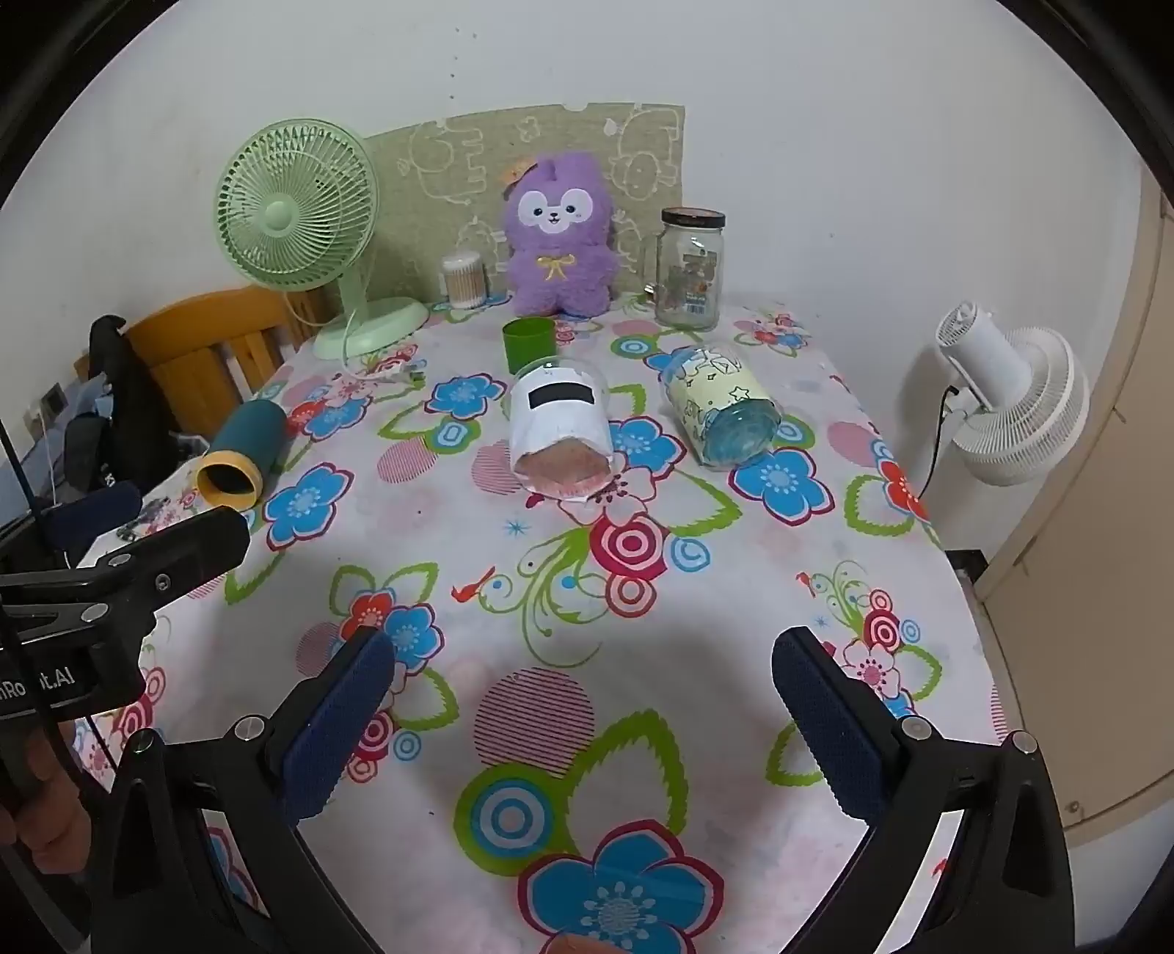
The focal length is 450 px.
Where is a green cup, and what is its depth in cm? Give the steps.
Pixel: (527, 339)
Edges: (505, 347), (556, 339)
Size in the image = sqrt((556 - 505)^2 + (347 - 339)^2) = 52 px
Actual size ≈ 4.8 cm
Depth = focal length * actual size / size in the image = 450 * 4.8 / 52 = 41.5 cm
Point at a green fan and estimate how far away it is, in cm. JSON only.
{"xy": [299, 190], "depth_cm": 31.1}
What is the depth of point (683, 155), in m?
0.453
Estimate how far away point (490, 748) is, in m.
0.187
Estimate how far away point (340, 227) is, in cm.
36.7
